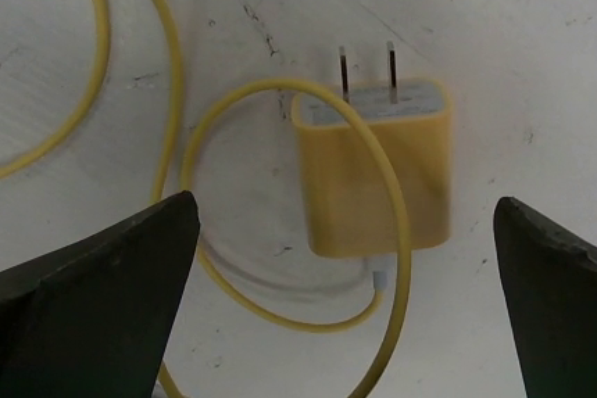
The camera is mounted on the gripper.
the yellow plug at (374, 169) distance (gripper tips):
0.6 inches
